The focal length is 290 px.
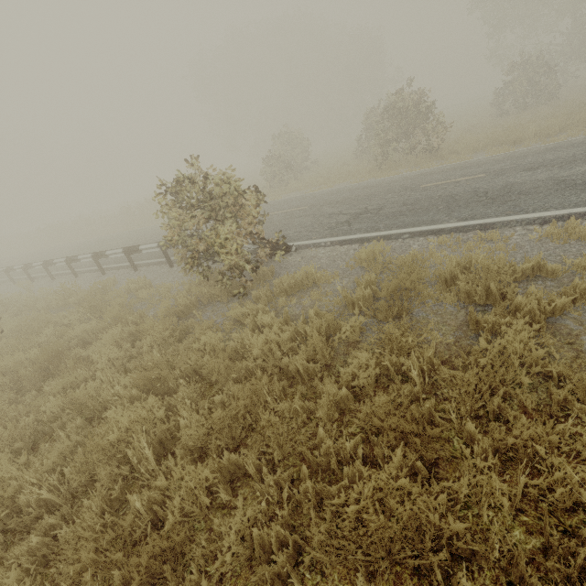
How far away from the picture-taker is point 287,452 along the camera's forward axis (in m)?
3.14

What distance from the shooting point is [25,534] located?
10.1 feet

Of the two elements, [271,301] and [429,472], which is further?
[271,301]

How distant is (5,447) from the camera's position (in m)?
4.11

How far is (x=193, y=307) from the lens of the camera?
6.66 meters

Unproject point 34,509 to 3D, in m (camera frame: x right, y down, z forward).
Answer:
(-2.89, 2.42, 3.27)

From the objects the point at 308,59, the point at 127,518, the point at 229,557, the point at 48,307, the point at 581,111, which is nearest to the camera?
the point at 229,557

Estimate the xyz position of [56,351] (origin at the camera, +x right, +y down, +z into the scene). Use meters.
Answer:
(-4.72, 1.16, 5.84)

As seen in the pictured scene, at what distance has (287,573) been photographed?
225cm

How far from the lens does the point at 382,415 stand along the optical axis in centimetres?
274

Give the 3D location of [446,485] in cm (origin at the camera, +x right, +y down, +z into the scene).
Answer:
(118, 148, 225)

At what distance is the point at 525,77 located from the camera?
60.4 feet

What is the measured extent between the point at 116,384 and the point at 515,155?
13.2m

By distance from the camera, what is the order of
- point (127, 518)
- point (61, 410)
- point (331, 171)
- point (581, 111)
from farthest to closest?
point (331, 171)
point (581, 111)
point (61, 410)
point (127, 518)

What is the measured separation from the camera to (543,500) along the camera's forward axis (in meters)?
2.27

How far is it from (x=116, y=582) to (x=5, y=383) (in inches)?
226

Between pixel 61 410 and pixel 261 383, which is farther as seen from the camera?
pixel 61 410

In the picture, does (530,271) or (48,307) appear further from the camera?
(48,307)

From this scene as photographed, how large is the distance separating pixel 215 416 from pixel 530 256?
542 cm

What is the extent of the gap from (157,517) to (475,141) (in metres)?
18.3
